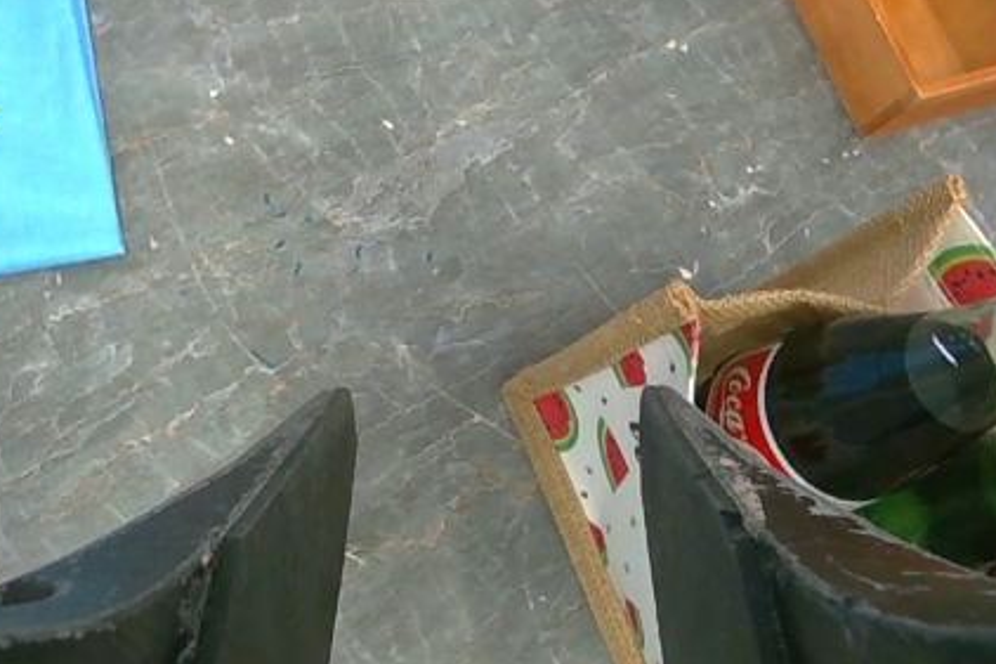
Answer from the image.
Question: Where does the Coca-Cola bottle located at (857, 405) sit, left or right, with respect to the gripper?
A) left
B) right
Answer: B)

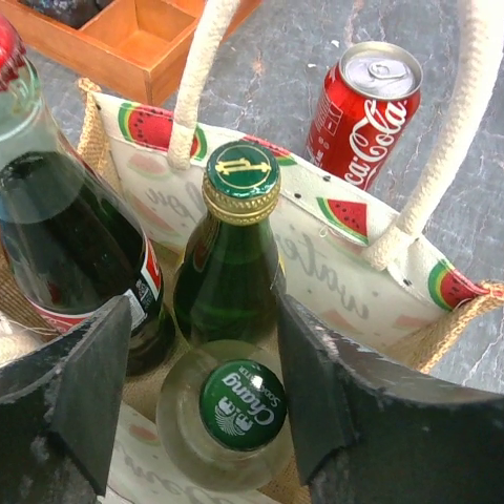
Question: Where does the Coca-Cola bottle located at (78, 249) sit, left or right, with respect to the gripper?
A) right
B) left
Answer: B)

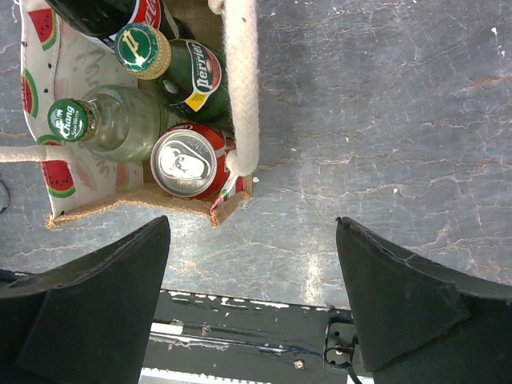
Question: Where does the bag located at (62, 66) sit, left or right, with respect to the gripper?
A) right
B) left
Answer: B)

